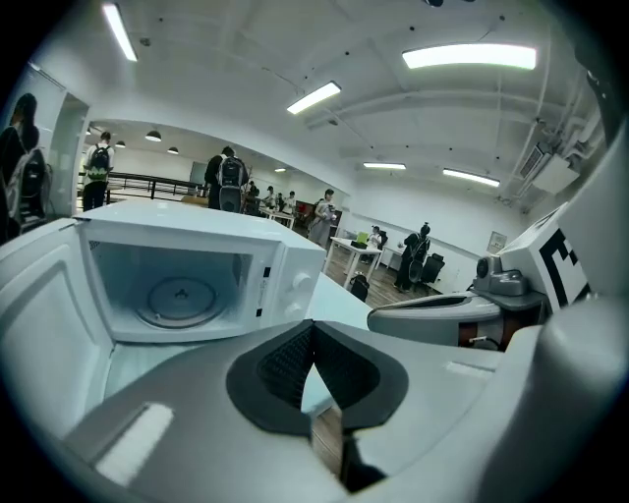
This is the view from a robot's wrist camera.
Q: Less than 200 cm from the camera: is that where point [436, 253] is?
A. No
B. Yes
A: A
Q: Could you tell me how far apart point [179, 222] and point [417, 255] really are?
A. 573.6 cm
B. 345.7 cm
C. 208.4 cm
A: B
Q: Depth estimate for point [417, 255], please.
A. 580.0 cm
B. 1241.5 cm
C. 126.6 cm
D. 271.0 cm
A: D
